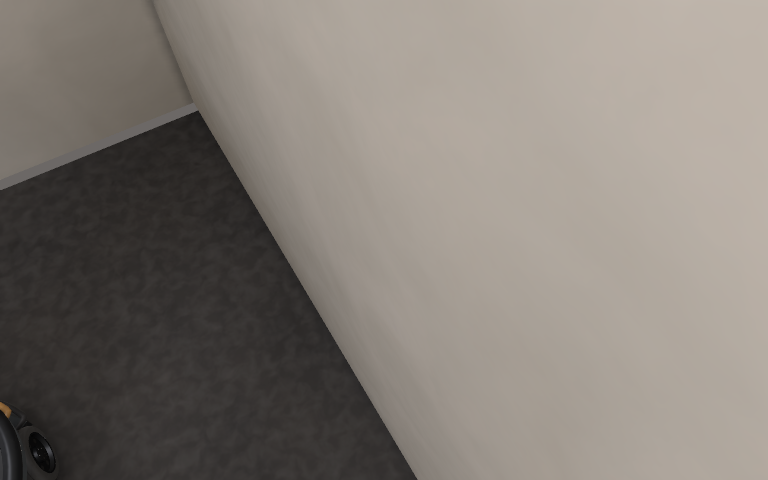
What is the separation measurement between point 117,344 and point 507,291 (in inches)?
63.98

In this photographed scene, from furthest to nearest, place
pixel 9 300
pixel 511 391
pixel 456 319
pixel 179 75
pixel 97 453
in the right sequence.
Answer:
pixel 179 75 > pixel 9 300 > pixel 97 453 > pixel 456 319 > pixel 511 391

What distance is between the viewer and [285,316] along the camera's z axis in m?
1.765

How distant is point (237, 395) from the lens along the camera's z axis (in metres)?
1.636

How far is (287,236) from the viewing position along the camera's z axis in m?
1.548

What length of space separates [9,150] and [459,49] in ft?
7.037

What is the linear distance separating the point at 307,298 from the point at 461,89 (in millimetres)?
1510

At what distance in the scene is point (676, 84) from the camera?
0.697 ft

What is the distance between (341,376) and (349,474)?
0.290 meters

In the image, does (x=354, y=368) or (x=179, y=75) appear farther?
(x=179, y=75)

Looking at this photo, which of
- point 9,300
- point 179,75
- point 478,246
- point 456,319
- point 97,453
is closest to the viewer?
point 478,246

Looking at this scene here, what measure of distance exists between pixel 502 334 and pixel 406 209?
0.164m

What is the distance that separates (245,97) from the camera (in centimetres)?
108.3

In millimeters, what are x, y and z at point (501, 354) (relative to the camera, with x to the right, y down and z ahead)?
(116, 113, 512)

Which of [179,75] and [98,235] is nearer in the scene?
[98,235]

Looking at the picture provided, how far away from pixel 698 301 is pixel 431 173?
0.814 feet

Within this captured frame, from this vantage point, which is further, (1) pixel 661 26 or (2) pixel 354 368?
(2) pixel 354 368

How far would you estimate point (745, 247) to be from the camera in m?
0.220

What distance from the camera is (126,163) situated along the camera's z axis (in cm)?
204.7

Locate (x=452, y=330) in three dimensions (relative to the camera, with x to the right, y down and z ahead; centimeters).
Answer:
(8.0, 10.6, 61.0)

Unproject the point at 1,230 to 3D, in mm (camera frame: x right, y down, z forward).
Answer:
(-1388, -34, 1889)

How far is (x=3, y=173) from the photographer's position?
1979 mm

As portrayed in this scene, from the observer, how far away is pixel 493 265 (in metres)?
0.436
